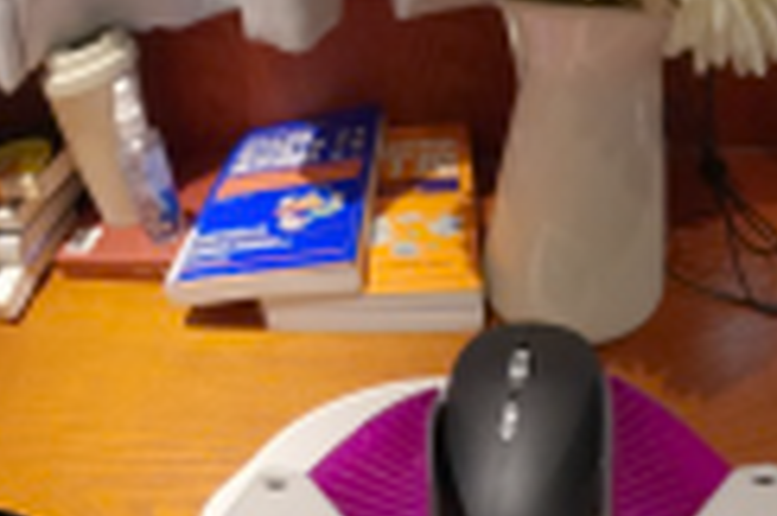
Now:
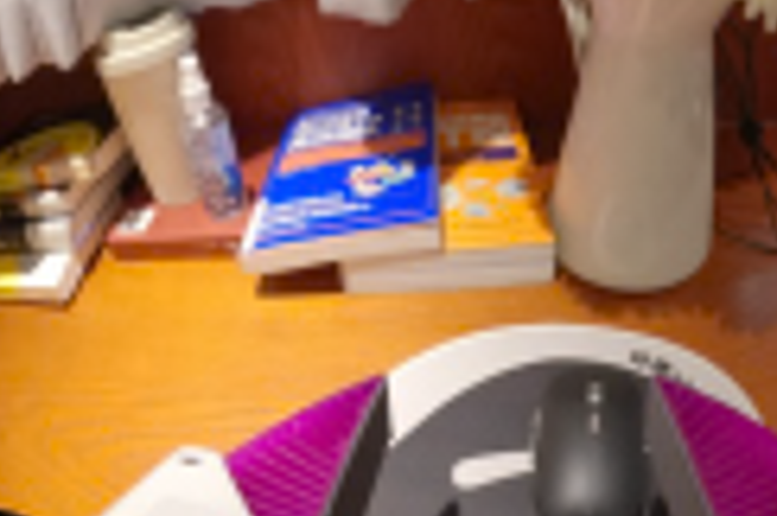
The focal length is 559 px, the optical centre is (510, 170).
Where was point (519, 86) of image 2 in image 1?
[470, 110]
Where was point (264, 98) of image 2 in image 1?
[215, 119]
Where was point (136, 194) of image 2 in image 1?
[87, 213]
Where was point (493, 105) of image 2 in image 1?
[443, 130]
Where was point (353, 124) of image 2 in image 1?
[295, 149]
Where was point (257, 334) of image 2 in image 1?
[182, 365]
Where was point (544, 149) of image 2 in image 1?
[486, 182]
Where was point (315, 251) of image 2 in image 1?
[234, 286]
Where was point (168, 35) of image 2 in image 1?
[107, 57]
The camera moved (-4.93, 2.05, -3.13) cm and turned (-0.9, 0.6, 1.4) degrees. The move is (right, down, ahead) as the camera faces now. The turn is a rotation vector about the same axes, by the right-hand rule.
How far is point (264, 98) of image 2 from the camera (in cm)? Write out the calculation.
Match in image 1: (215, 119)
Lens distortion: too large to triangulate
Depth by eye ≈ 51.8 cm
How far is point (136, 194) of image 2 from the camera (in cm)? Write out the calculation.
Match in image 1: (87, 213)
Lens distortion: too large to triangulate
Depth by eye ≈ 44.4 cm
